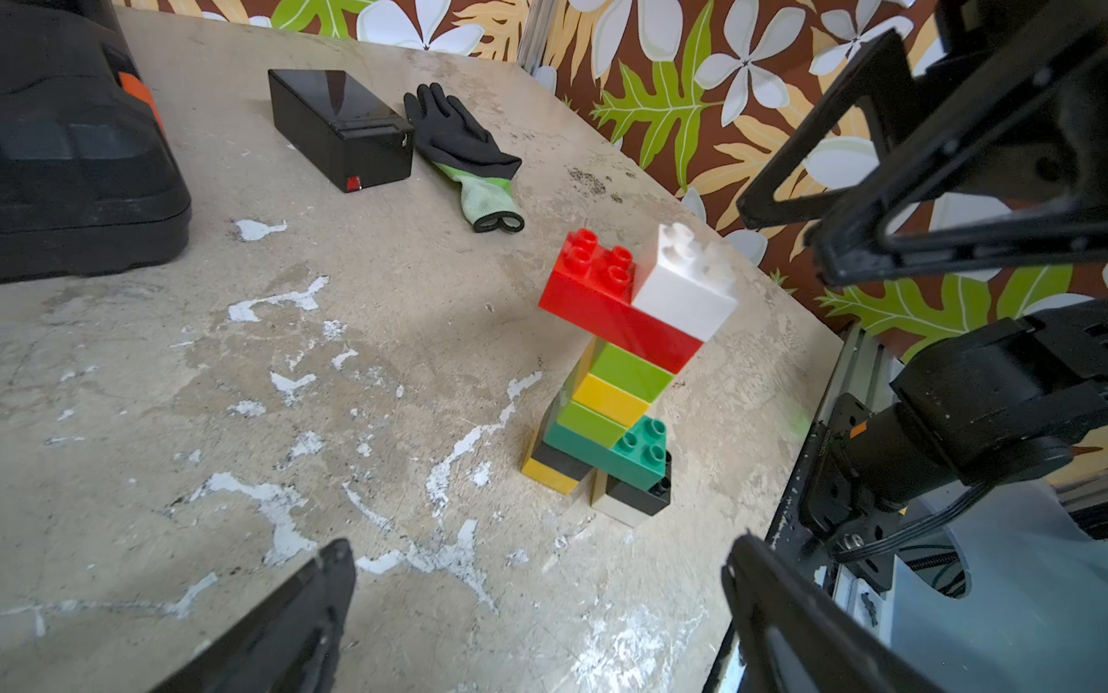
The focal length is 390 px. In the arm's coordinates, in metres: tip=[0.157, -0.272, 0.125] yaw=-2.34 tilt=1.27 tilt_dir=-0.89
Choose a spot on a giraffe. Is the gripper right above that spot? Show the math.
Giraffe: pixel (617, 384)
Going straight down, the gripper lands at: (453, 644)
Gap right in the image: about 0.040 m
Gap up in the image: about 0.076 m
Image right, in the arm's axes = (cos(yaw), sin(yaw)) = (cos(-2.34), sin(-2.34)) = (-0.696, -0.718)
Image up, in the arm's axes = (-sin(yaw), cos(yaw)) = (0.718, -0.696)
Move = gap right * image right + gap up * image up = 0.040 * (-0.696, -0.718) + 0.076 * (0.718, -0.696) = (0.027, -0.082) m
Target = tip + move = (0.157, -0.272) + (0.027, -0.082) = (0.184, -0.354) m
Length of the move = sqrt(0.027^2 + (-0.082)^2) = 0.086 m
Lined up (within 0.02 m)? 0.086 >= 0.02, so no
